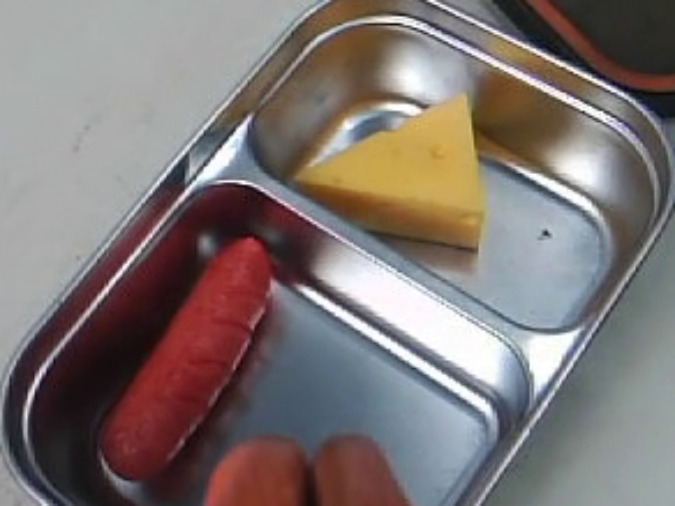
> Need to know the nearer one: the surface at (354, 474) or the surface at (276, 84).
surface at (354, 474)
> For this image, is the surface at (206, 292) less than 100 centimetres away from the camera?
Yes.
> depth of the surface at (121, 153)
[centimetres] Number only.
47.2
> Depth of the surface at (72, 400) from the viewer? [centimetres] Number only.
39.5
